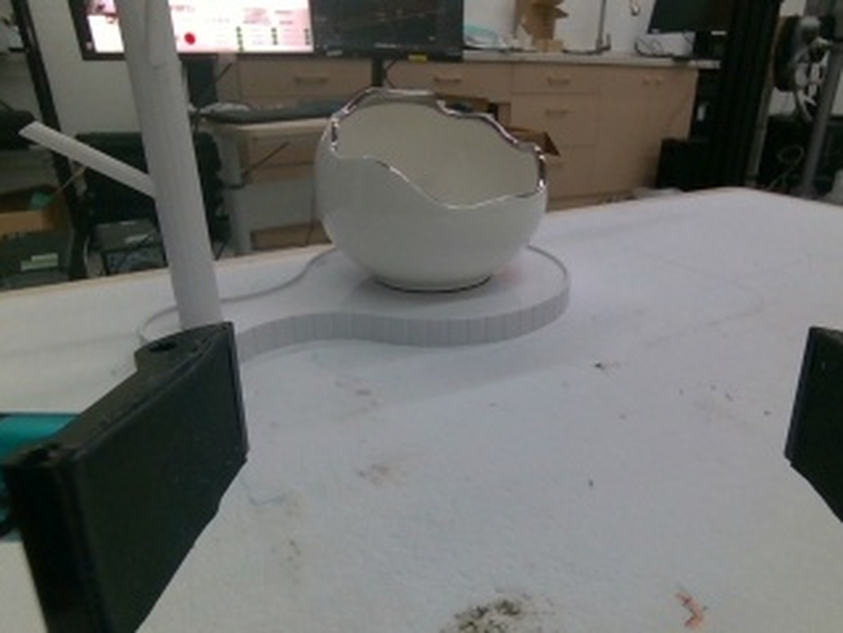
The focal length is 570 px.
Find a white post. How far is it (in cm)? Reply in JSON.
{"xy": [164, 146], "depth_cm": 24.3}
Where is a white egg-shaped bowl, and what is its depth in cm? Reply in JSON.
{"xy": [443, 225], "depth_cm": 29.0}
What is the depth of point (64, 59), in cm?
246.5
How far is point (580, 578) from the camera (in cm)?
16.4
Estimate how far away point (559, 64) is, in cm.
286.7
